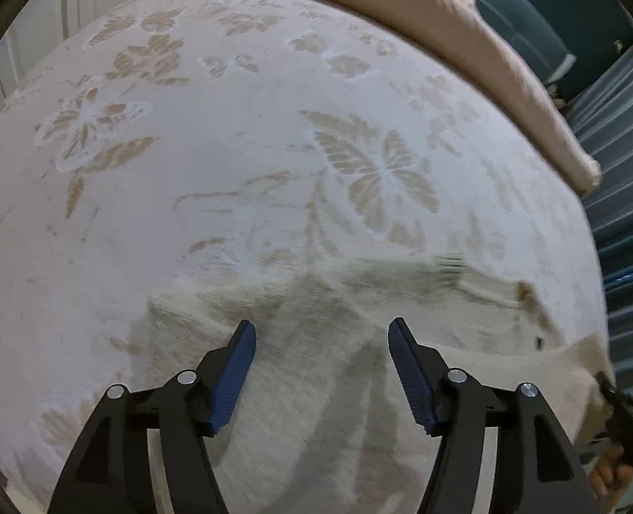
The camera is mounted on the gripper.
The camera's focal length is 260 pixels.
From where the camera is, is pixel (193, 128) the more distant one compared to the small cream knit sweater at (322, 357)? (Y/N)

Y

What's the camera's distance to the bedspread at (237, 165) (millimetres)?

164 millimetres

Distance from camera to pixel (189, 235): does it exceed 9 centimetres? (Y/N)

Y

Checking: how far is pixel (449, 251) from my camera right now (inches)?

8 inches

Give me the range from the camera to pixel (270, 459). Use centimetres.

10 centimetres

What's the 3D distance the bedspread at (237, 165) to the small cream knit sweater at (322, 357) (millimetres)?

132 millimetres

